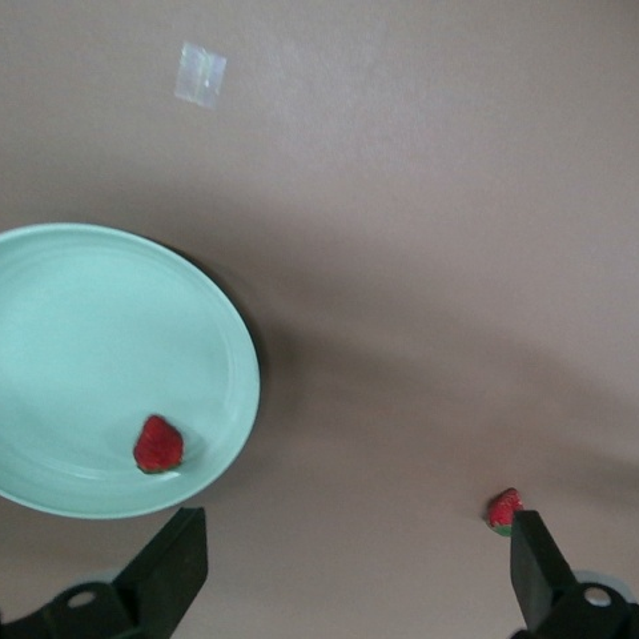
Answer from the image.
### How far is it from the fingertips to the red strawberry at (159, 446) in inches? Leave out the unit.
9

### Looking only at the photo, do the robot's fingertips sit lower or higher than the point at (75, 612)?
higher

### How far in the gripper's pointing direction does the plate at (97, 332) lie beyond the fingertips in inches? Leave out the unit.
7

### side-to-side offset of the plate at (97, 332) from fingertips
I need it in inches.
left: 7

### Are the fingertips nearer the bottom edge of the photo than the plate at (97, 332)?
yes

